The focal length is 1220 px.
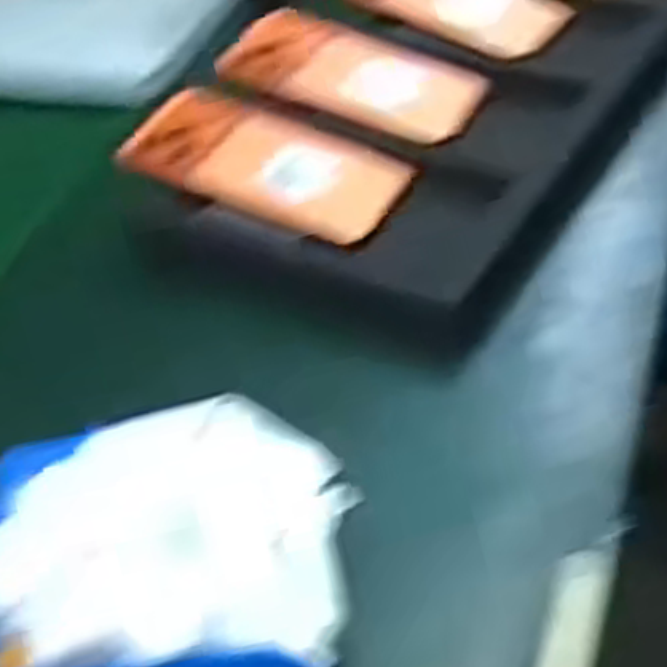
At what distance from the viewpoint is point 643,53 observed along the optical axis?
2.556 feet

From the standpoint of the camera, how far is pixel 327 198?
2.393 ft

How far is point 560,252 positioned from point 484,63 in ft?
0.68

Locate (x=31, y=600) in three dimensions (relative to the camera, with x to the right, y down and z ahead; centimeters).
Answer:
(-11.1, 9.9, 45.2)

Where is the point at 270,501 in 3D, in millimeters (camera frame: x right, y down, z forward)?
(-26, 69, 501)

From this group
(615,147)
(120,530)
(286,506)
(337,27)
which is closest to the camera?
(120,530)

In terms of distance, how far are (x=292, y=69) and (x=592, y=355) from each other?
0.29 meters

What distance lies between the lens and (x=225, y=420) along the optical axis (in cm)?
52.4

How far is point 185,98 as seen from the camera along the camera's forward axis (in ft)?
2.56

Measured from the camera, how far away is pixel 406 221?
70.0cm

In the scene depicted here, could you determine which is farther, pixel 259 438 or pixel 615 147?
pixel 615 147

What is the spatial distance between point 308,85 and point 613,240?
0.23 metres

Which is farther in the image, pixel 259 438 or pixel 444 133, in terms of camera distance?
pixel 444 133

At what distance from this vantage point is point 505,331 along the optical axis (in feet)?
2.13

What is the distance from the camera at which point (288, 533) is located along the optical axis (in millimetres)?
495

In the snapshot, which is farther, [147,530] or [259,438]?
[259,438]

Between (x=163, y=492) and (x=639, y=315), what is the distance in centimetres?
30.5

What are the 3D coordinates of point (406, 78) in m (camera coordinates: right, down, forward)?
(0.048, -0.164, 0.799)

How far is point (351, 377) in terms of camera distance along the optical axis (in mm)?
650

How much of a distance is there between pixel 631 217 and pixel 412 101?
173mm

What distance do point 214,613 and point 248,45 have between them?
0.45m

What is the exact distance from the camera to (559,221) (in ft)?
2.26

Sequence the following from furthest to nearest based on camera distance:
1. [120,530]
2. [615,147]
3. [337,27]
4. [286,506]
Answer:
1. [337,27]
2. [615,147]
3. [286,506]
4. [120,530]
